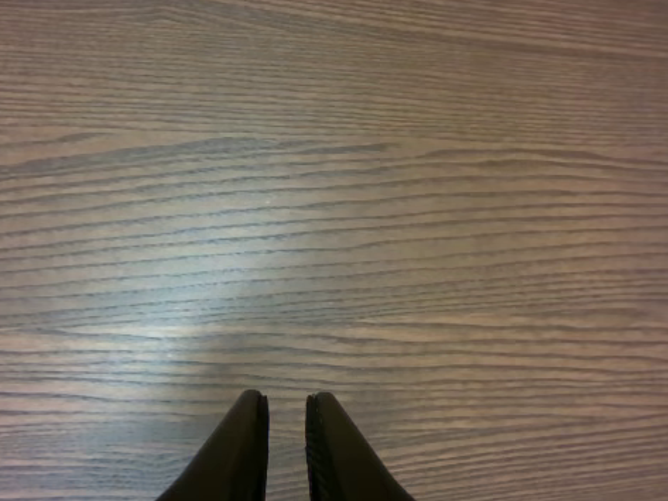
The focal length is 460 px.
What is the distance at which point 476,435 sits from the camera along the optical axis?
30.5 centimetres

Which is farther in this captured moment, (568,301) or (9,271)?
(568,301)

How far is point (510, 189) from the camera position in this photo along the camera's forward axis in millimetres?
340

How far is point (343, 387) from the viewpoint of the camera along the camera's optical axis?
11.27 inches

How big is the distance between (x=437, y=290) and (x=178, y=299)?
0.167m

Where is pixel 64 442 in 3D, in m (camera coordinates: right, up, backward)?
(-0.150, -0.107, -0.239)

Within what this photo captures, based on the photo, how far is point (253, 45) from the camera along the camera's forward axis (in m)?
0.305

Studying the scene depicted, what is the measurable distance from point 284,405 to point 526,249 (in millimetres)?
199

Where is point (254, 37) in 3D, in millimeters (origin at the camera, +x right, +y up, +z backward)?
(-54, 145, -306)

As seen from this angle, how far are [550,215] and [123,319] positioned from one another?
11.77 inches

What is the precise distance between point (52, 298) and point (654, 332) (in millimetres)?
407

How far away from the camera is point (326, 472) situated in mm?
66

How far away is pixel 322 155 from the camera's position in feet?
1.004

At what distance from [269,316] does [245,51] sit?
178 mm

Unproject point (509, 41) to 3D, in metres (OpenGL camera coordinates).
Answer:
(0.132, 0.159, -0.361)

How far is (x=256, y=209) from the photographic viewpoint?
288 millimetres

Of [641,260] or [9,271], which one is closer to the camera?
[9,271]

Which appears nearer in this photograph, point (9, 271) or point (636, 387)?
point (9, 271)

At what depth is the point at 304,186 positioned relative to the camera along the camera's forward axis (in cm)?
29.9

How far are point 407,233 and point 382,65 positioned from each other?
12.2cm

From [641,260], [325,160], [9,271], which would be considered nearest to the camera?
[9,271]

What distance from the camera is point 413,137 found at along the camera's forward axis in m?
0.326

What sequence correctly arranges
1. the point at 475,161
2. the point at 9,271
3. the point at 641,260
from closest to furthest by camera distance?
the point at 9,271
the point at 475,161
the point at 641,260
